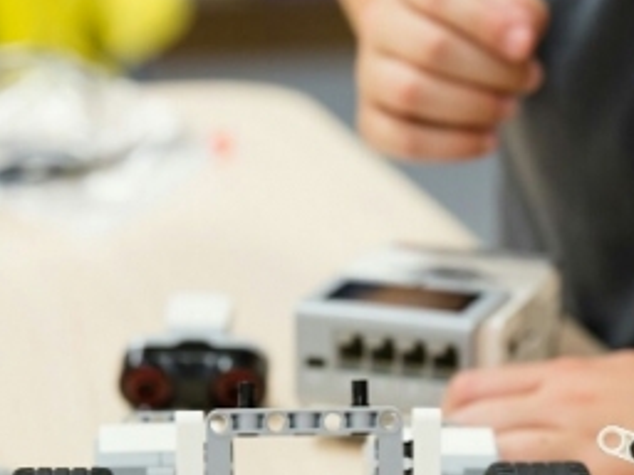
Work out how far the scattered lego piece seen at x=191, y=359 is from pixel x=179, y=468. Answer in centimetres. 18.1
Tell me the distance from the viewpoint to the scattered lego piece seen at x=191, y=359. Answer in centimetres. 98.5
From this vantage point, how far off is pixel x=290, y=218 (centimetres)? 125.3
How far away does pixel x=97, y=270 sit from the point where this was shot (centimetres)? 117.2
